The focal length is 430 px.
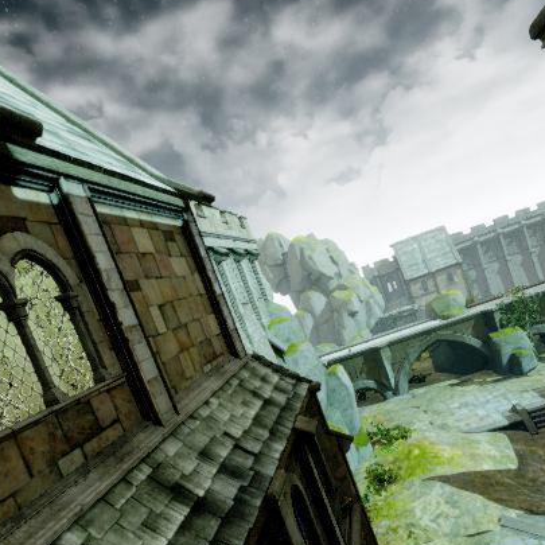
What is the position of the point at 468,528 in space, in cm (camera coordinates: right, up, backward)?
(817, -1065, -1604)

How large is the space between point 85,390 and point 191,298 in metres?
4.34

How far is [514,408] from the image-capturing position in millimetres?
24414

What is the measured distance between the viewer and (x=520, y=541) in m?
14.4

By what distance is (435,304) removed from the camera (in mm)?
36793

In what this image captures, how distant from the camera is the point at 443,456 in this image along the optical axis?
21384mm

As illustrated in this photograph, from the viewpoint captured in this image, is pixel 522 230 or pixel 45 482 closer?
pixel 45 482

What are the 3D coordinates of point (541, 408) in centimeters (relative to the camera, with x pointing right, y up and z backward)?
(1624, -822, -2371)

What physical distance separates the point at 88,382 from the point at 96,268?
164 cm

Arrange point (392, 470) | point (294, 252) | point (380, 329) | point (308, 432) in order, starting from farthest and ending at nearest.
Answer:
point (294, 252) > point (380, 329) > point (392, 470) > point (308, 432)

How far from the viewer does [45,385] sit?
5008mm

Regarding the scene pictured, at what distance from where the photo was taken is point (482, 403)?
90.0ft

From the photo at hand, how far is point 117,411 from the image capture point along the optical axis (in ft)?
19.3

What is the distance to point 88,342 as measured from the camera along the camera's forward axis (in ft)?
19.5

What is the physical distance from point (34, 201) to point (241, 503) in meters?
4.85

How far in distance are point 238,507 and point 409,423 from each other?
25195 millimetres

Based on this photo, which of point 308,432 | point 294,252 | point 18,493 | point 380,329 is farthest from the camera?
point 294,252

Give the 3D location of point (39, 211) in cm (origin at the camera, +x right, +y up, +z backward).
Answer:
(-302, 73, -612)

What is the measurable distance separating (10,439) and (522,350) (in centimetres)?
3377

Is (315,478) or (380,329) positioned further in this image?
(380,329)

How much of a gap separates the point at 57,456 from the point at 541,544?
17.3 m

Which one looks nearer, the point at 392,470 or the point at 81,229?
the point at 81,229

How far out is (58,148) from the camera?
684cm
